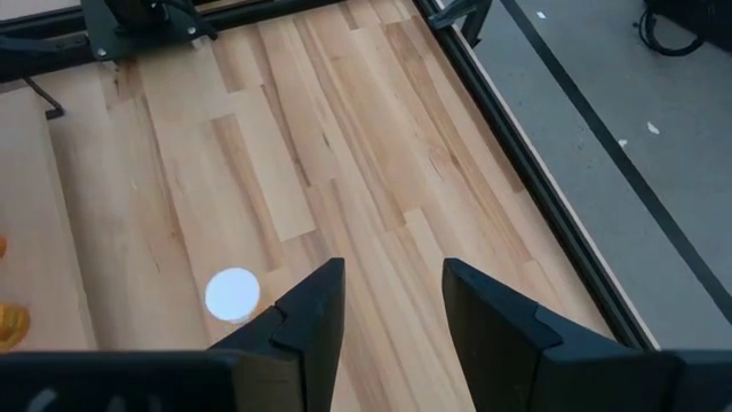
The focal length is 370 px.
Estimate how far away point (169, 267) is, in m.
0.381
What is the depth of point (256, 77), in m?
0.474
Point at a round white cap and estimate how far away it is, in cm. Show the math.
Location: (232, 287)
Opposite edges: (226, 321), (238, 268)
Apparent span = sqrt((238 - 226)**2 + (321 - 268)**2) = 54 px
Actual span ~ 4.3 cm
Distance = focal length * actual span / apparent span = 370 * 4.3 / 54 = 29.5 cm
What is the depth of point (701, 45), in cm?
165.5
